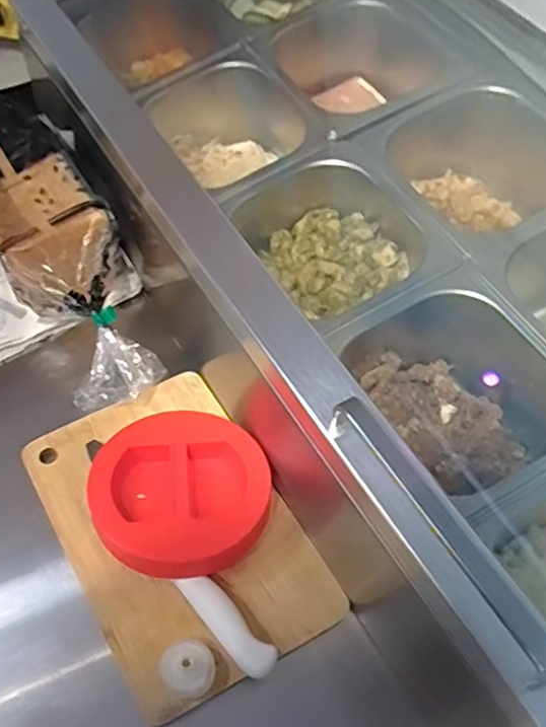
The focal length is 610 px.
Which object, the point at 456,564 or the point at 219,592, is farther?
the point at 219,592

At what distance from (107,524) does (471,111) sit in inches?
20.15

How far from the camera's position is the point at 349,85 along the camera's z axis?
2.516 feet

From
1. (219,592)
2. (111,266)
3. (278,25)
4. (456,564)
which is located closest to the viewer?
(456,564)

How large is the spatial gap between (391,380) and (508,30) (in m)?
0.395

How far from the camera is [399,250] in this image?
57.5 centimetres

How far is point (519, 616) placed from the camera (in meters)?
0.353

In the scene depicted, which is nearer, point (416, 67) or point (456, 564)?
point (456, 564)

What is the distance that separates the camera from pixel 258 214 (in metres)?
0.611

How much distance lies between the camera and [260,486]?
52.7 centimetres

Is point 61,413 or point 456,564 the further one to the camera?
point 61,413

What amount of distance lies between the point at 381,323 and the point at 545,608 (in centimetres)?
24.0

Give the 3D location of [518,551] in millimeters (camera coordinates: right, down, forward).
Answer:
(178, 139, 445)

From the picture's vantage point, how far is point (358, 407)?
0.397m

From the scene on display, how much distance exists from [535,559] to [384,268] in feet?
0.882

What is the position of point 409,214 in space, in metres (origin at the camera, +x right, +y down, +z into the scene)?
(0.115, -0.123, 0.573)

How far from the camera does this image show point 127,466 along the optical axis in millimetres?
537

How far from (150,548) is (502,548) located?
0.272m

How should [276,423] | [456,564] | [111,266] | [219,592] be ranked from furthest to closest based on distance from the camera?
[111,266] → [276,423] → [219,592] → [456,564]

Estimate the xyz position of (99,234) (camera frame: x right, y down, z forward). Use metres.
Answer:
(-0.175, -0.124, 0.624)

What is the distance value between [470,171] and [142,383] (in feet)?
1.293

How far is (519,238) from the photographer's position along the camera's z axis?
21.57 inches

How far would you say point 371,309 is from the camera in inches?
19.91
